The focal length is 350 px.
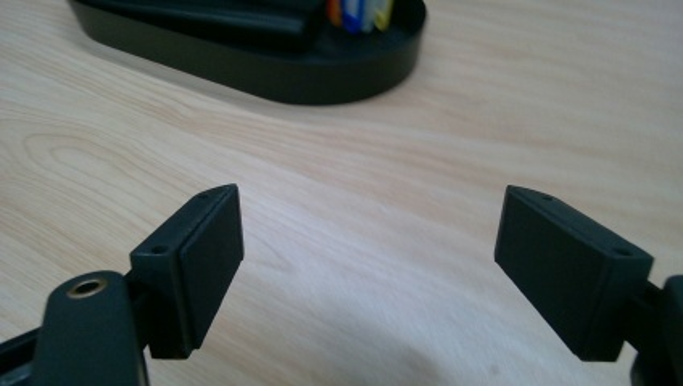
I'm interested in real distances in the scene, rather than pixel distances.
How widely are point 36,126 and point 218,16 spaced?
0.13 m

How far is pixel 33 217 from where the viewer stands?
6.28 inches

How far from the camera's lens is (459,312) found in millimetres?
137

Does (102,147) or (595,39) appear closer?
(102,147)

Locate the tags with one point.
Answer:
(355,12)

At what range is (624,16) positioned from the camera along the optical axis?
323 mm

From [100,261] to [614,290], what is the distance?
0.17 meters

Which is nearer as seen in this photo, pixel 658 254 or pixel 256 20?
pixel 658 254

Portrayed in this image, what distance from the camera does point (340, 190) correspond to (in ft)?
0.58

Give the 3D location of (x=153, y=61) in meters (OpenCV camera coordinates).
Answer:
(-0.133, -0.093, 0.247)

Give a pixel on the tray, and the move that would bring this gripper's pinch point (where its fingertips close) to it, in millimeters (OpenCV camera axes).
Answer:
(322, 76), offset (-19, -74, 90)

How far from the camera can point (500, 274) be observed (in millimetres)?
148

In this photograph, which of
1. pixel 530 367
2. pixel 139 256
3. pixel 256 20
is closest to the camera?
pixel 139 256

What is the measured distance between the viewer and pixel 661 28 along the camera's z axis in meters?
0.31

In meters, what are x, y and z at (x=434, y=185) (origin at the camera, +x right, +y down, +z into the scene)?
(0.048, -0.004, 0.179)

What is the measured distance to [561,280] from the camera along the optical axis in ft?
0.25

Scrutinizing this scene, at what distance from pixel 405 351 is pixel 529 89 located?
203 mm

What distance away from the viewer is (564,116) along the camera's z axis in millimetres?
222

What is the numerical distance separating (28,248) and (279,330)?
11.6 cm
